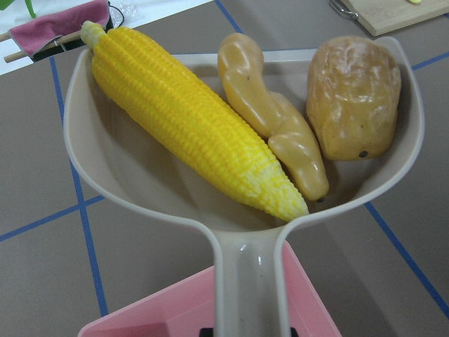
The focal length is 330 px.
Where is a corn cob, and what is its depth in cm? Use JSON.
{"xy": [149, 83], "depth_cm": 19.1}
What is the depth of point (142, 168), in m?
0.20
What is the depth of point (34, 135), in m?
0.61
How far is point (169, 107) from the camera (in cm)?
18.5
